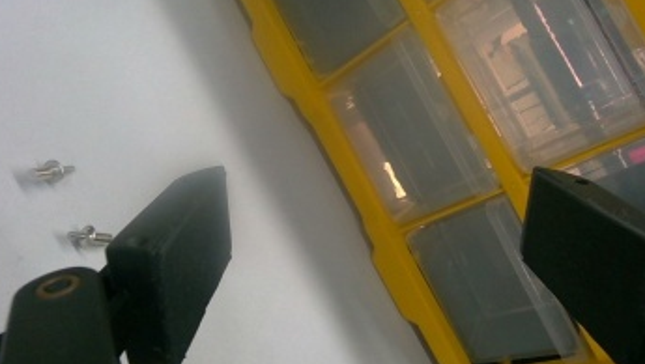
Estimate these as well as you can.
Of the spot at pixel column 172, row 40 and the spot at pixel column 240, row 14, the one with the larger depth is the spot at pixel column 240, row 14.
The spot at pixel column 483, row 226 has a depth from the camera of 262mm.
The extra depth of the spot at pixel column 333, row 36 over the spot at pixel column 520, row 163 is 43mm.
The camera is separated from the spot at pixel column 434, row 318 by 290mm.
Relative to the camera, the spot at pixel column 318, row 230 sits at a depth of 274mm.
